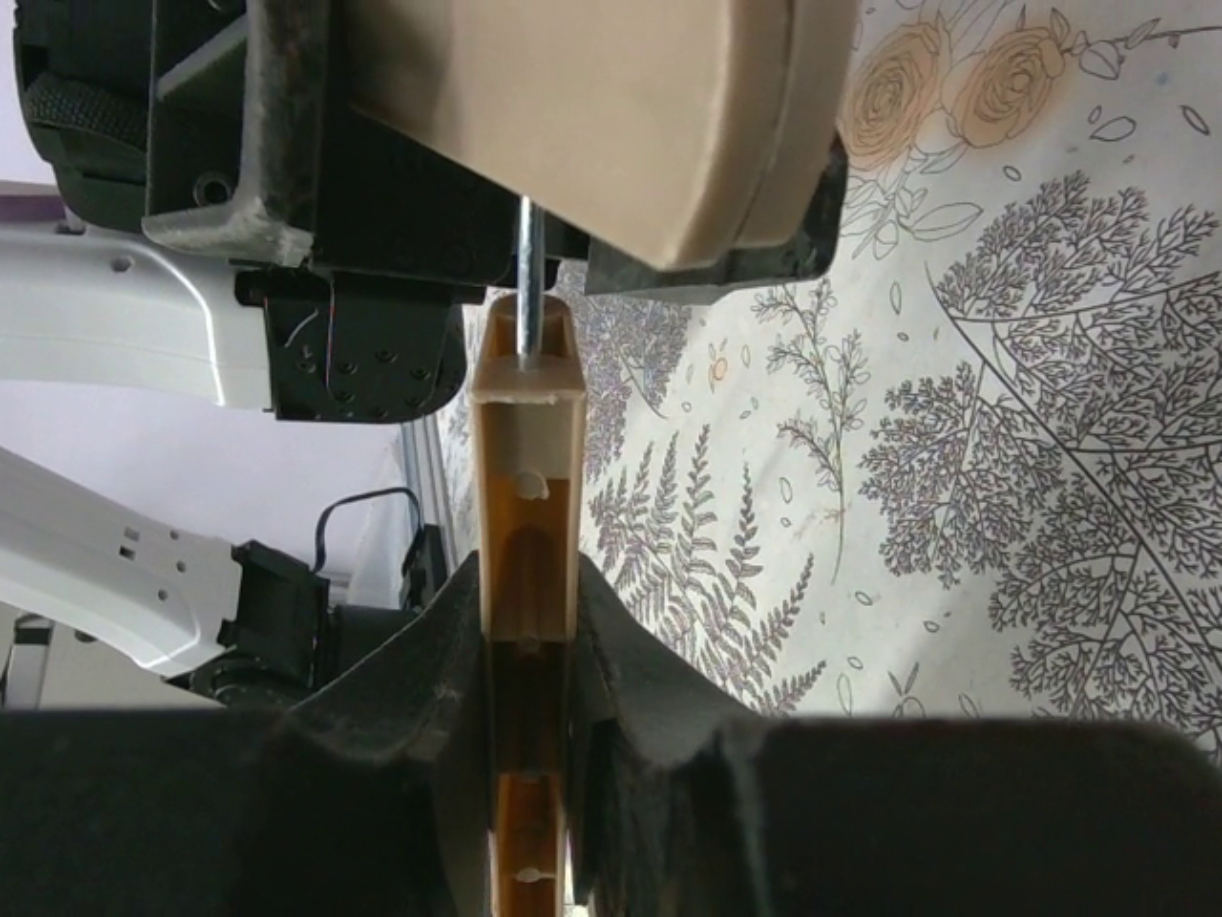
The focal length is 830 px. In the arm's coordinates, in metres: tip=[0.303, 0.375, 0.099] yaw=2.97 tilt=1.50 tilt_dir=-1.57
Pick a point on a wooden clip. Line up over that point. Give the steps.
Wooden clip: pixel (529, 400)
Spot straight below the gripper: (930, 630)
Offset right in the picture ≈ 0.061 m (as if seen from straight overhead; perspective puts the point's pixel left of the landing spot)
Offset up in the picture ≈ -0.009 m (as if seen from straight overhead; perspective puts the point's pixel above the landing spot)
Picture right, in the arm's axes = (cos(yaw), sin(yaw)) = (cos(2.97), sin(2.97)) = (-0.985, 0.171)
Picture up, in the arm's axes = (-sin(yaw), cos(yaw)) = (-0.171, -0.985)
Move = offset right * picture right + offset up * picture up = 0.061 * (-0.985, 0.171) + (-0.009) * (-0.171, -0.985) = (-0.059, 0.019) m
New position = tip + move = (0.303, 0.375) + (-0.059, 0.019) = (0.244, 0.394) m
Length of the move = sqrt((-0.059)^2 + 0.019^2) = 0.062 m
Already lined up (within 0.02 m)? 0.062 >= 0.02, so no
